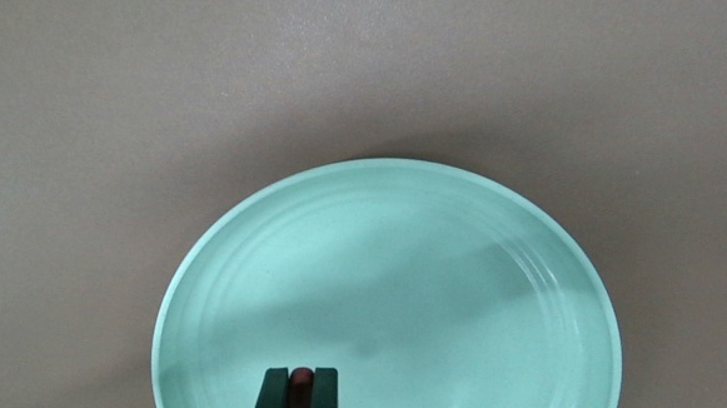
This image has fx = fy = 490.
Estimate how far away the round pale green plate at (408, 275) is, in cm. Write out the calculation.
Actual size ≈ 18.4 cm
Opposite edges: (171, 284), (620, 353)
Apparent size = √((620 - 171)² + (353 - 284)²) = 454 px
Distance from the camera = focal length · actual size / apparent size = 490 · 18.4 / 454 = 19.9 cm
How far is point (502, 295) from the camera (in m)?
0.21
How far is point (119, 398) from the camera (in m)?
0.24
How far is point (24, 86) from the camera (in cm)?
20.4
